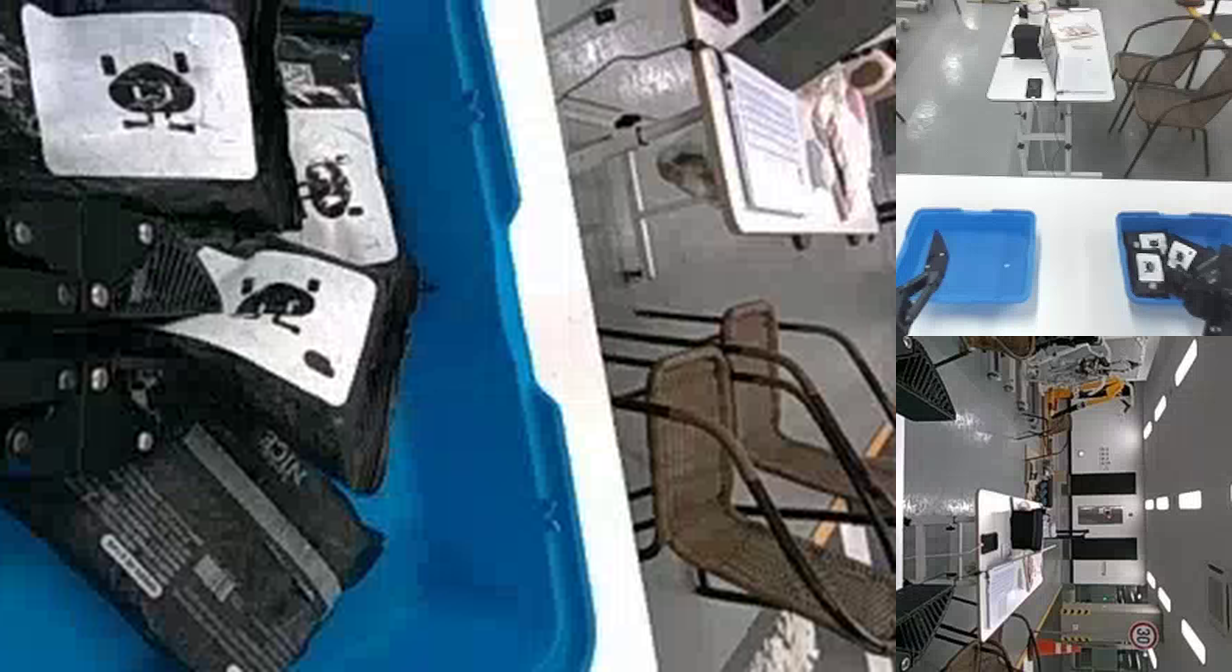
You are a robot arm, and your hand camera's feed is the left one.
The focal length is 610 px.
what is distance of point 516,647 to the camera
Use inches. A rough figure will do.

10 in

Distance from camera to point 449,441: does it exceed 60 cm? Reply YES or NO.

NO

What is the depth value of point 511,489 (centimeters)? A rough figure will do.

27 cm

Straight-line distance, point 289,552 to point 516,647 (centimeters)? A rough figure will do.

11 cm

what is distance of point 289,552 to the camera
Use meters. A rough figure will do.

0.21 m

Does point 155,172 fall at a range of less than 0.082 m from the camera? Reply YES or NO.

NO

